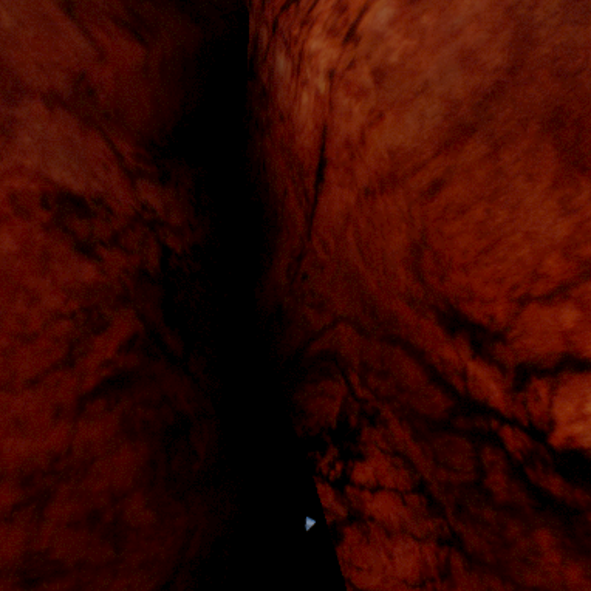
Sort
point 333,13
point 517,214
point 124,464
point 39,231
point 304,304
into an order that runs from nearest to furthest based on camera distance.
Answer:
point 517,214
point 39,231
point 124,464
point 333,13
point 304,304

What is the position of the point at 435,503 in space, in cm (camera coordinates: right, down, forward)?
(114, 173, 411)

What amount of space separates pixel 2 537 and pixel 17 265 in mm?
1775

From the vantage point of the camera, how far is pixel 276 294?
5.69 metres

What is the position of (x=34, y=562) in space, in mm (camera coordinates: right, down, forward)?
(-1783, 1830, 3135)

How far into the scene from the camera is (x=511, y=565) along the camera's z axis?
368 centimetres

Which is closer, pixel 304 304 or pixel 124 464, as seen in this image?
pixel 124 464

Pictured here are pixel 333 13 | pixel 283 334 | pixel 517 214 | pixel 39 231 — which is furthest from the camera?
pixel 283 334

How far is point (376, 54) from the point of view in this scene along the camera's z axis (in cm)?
361

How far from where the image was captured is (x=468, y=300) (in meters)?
3.32

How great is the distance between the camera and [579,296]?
2.87 m

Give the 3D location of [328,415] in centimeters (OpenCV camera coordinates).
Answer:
(31, 120, 489)

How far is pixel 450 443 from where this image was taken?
394cm

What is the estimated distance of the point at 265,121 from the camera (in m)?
5.58

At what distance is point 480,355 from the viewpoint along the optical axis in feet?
11.1

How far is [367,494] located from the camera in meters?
4.62

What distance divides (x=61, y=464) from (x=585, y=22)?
4283 millimetres

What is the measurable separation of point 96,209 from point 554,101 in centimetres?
305

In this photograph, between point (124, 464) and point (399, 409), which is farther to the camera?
point (399, 409)

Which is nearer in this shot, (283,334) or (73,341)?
(73,341)

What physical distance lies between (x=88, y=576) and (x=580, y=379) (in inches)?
143

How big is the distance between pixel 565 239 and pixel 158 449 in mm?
3292

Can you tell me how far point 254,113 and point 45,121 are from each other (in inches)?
114
